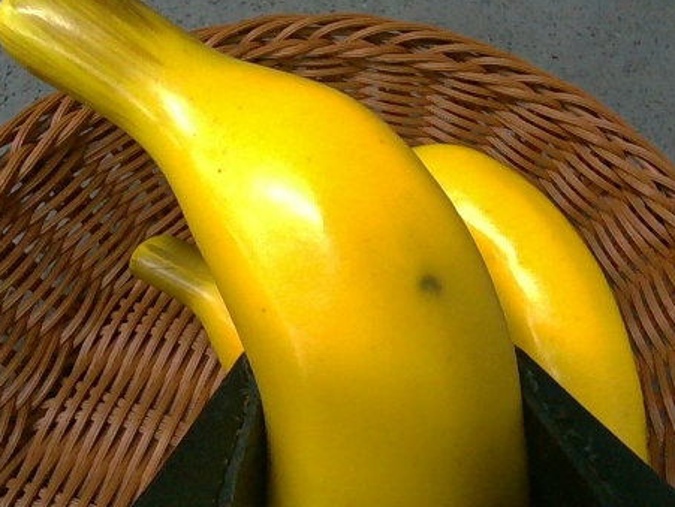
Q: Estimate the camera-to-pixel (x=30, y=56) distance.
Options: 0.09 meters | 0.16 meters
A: 0.09 meters
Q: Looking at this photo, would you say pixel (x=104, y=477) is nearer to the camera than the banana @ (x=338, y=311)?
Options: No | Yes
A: No
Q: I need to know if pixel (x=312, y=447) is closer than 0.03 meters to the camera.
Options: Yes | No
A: No
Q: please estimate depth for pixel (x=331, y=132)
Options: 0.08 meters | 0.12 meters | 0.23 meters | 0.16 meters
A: 0.08 meters
